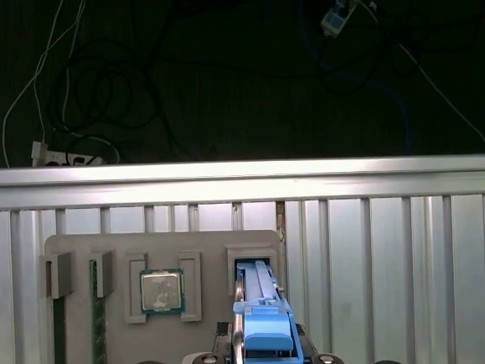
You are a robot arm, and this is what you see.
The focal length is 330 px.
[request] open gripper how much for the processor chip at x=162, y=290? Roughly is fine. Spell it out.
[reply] thirty-six millimetres
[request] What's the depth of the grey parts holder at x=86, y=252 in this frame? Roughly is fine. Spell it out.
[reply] two hundred eighty-nine millimetres
